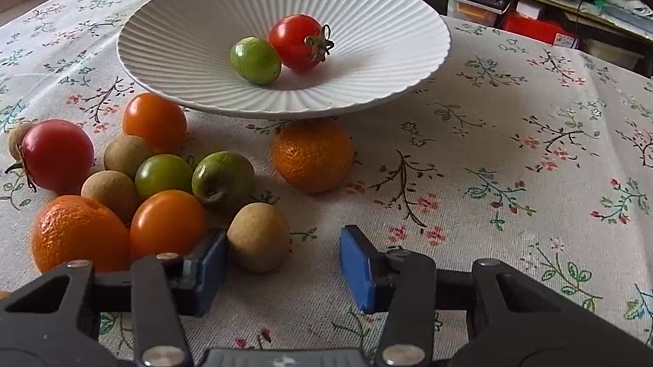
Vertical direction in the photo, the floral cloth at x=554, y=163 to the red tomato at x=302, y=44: up.
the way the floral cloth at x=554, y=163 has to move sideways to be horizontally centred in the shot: left.
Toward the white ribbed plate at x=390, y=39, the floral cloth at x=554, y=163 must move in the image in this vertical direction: up.
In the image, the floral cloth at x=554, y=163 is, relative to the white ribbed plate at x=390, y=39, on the right.
